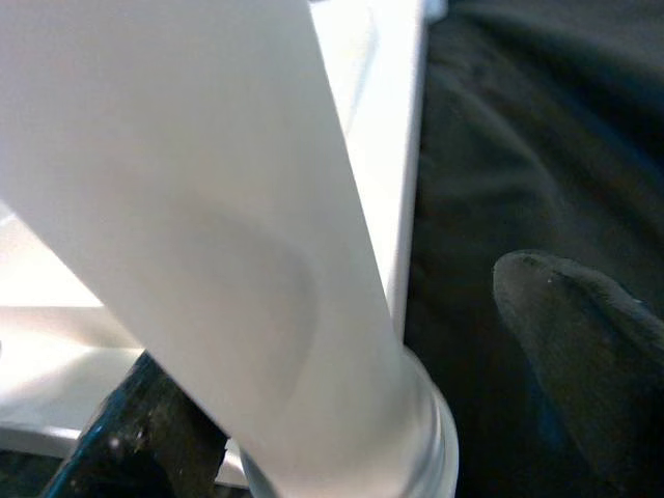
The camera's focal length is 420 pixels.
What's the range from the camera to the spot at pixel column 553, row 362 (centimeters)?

7.8 centimeters.

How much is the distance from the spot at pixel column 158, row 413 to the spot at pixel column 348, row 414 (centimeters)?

3.3 centimeters.

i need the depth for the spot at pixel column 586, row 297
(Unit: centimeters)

7.2 centimeters.

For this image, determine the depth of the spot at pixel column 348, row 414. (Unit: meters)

0.077 meters.

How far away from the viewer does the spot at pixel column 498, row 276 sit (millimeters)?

102 millimeters.

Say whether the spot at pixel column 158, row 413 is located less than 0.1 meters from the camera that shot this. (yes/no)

Yes.

